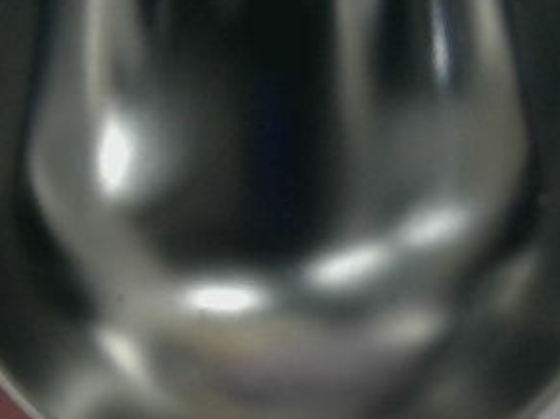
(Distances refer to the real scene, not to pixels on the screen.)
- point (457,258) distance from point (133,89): 5.8 centimeters
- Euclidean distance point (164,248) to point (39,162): 2.4 centimeters
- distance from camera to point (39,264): 13.7 centimeters
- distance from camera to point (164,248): 13.7 centimeters
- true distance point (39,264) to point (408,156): 6.1 centimeters
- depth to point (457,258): 14.4 centimeters
